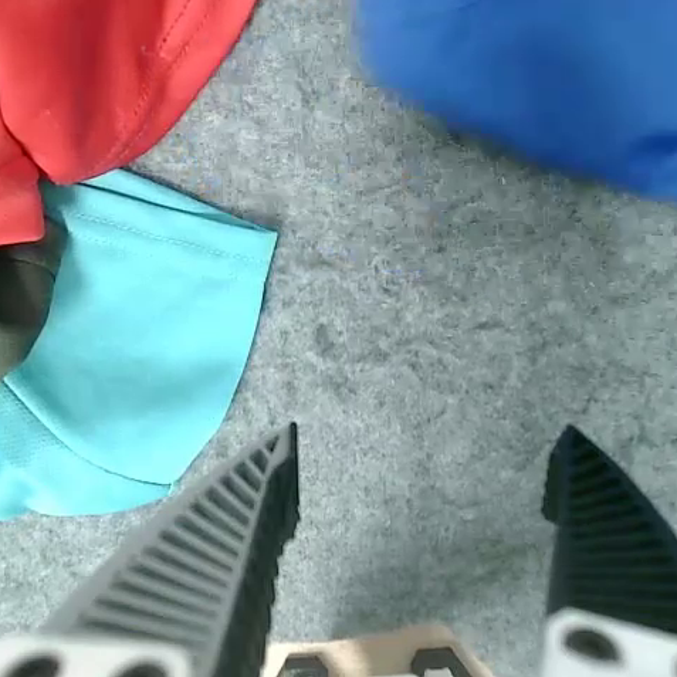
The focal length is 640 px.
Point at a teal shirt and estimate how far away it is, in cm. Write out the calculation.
Pixel: (128, 351)
Edge pixels: (14, 516), (194, 199)
Apparent size = sqrt((194 - 14)^2 + (516 - 199)^2) = 365 px
True size ≈ 12.8 cm
Depth = focal length * true size / apparent size = 640 * 12.8 / 365 = 22.4 cm
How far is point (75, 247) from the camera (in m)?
0.22
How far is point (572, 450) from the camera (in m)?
0.12
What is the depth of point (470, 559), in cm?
25.0
